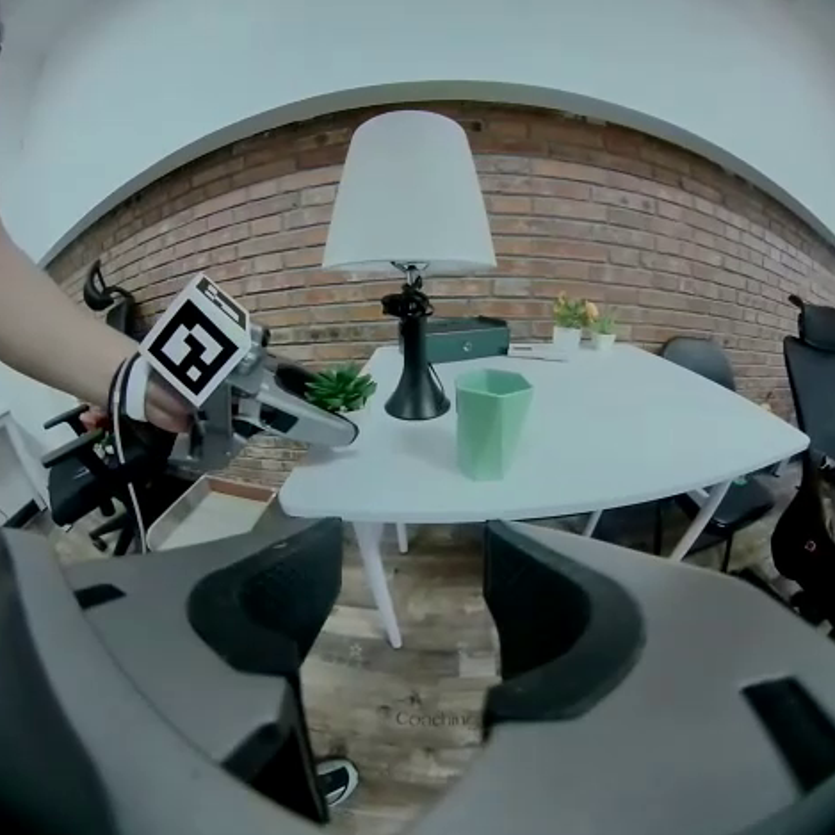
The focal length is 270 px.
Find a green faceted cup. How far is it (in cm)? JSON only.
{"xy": [495, 399], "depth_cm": 20.1}
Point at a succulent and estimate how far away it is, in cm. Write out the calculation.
Pixel: (340, 390)
Opposite edges: (307, 389), (374, 389)
Span in pixels = 374 - 307 = 67 px
Actual span ≈ 7.0 cm
Distance = focal length · actual span / span in pixels = 270 · 7.0 / 67 = 28.2 cm
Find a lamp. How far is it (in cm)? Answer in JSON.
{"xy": [408, 203], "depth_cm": 22.6}
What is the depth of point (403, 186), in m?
0.222
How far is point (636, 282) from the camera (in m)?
0.668
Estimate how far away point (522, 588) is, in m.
0.069
